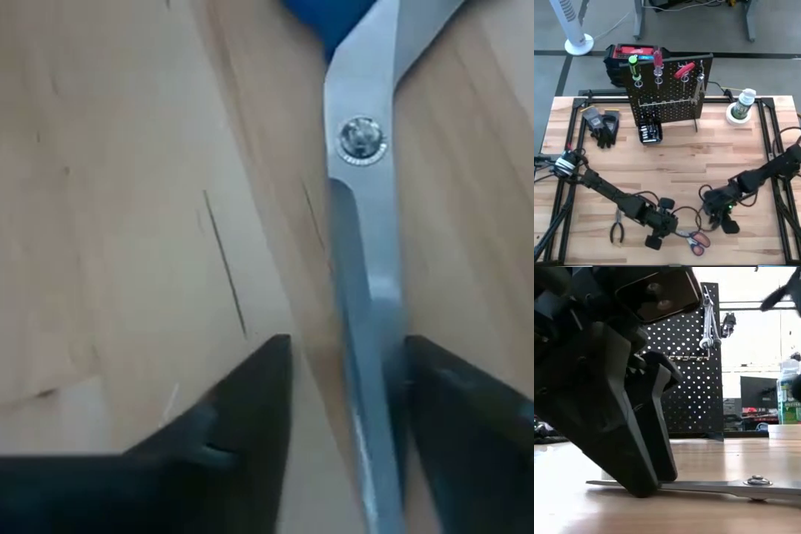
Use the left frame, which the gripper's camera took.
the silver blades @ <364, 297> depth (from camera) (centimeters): 10
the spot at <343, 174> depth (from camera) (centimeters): 11
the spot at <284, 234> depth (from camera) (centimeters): 11
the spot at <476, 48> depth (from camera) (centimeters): 11
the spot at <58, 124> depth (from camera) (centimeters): 12
